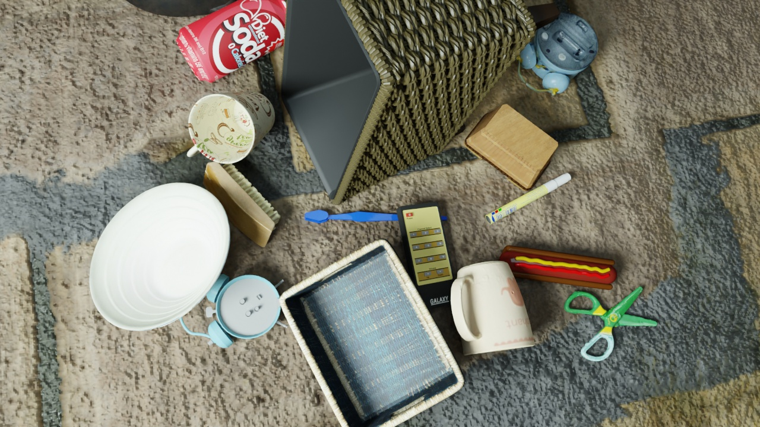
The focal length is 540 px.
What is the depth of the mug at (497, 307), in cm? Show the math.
Edges: (476, 263), (499, 350)
True size across the line of sight: about 10.8 cm
Size in the image = sqrt((499 - 476)^2 + (350 - 263)^2) = 90 px
Depth = focal length * true size / size in the image = 540 * 10.8 / 90 = 64.8 cm
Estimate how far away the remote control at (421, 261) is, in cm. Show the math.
Edges: (419, 203), (439, 305)
True size across the line of sight: about 13.2 cm
Size in the image = sqrt((439 - 419)^2 + (305 - 203)^2) = 104 px
Depth = focal length * true size / size in the image = 540 * 13.2 / 104 = 68.5 cm
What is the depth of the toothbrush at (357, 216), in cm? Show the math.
Edges: (304, 216), (397, 216)
True size across the line of sight: about 12.1 cm
Size in the image = 397 - 304 = 93 px
Depth = focal length * true size / size in the image = 540 * 12.1 / 93 = 70.3 cm
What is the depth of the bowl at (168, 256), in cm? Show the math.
Edges: (161, 184), (160, 327)
True size across the line of sight: about 16.6 cm
Size in the image = sqrt((161 - 160)^2 + (327 - 184)^2) = 143 px
Depth = focal length * true size / size in the image = 540 * 16.6 / 143 = 62.7 cm
